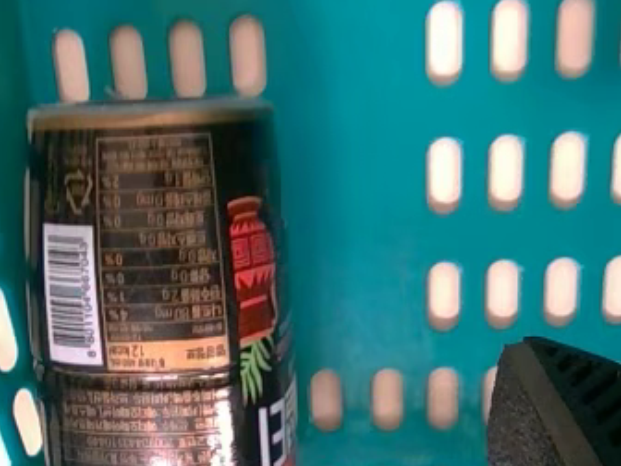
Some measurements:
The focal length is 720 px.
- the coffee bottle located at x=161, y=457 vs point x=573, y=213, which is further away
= point x=573, y=213
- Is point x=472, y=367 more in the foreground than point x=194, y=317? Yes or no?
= no
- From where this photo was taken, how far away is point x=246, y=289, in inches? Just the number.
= 6.6
